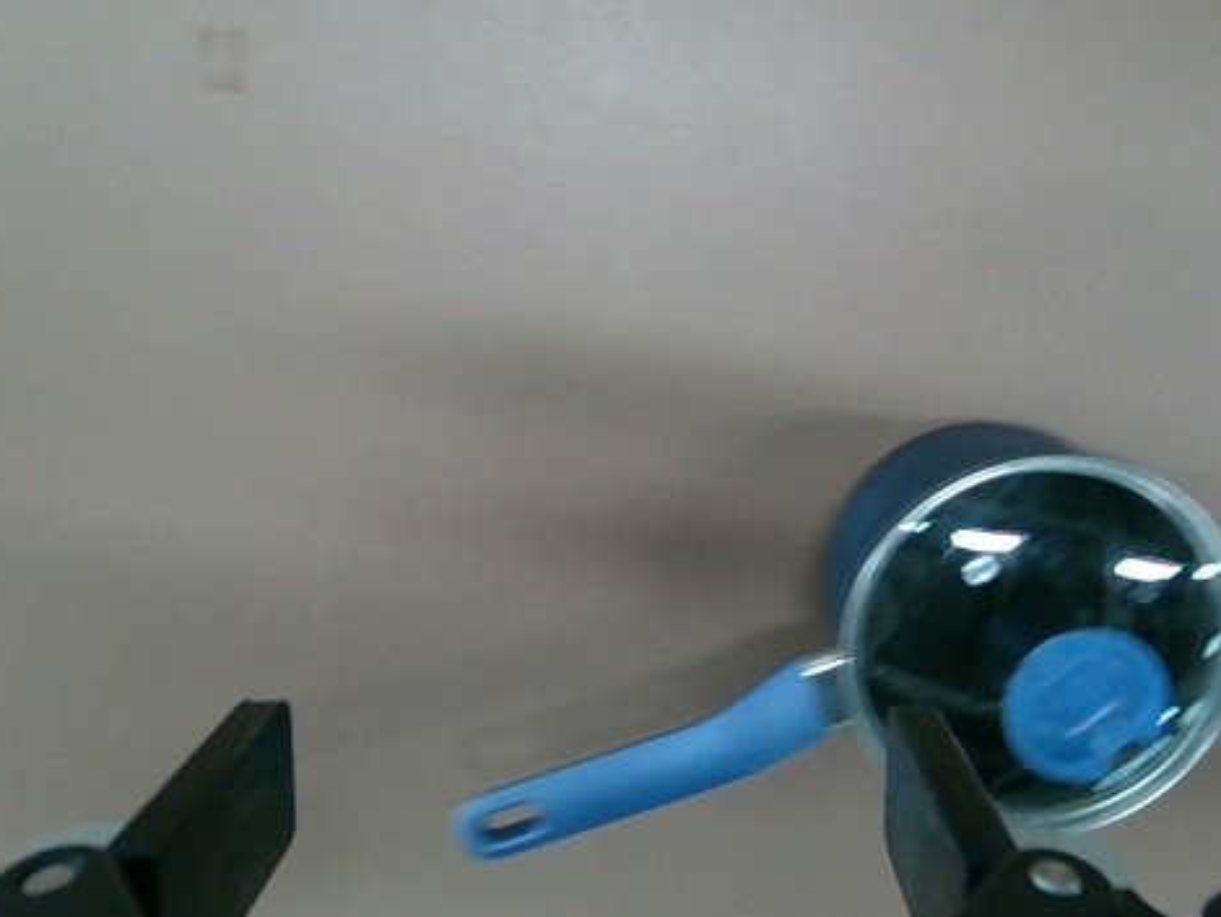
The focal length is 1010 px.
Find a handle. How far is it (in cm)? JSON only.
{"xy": [650, 770], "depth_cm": 41.9}
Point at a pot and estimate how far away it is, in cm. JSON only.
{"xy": [939, 487], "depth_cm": 41.6}
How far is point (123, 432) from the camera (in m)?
0.495
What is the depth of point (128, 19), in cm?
46.7
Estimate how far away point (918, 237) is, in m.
0.482
